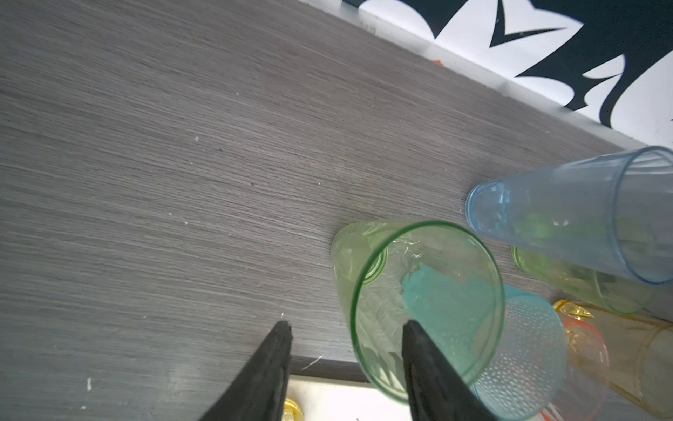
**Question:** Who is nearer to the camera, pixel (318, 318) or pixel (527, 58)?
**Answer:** Pixel (318, 318).

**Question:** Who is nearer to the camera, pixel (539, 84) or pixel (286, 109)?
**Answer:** Pixel (286, 109).

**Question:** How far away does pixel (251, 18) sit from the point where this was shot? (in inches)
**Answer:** 8.9 inches.

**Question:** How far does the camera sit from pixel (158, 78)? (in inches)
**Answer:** 8.2 inches.

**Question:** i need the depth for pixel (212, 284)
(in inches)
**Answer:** 8.5 inches.

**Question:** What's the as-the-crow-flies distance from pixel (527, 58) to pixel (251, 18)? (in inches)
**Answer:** 12.3 inches.

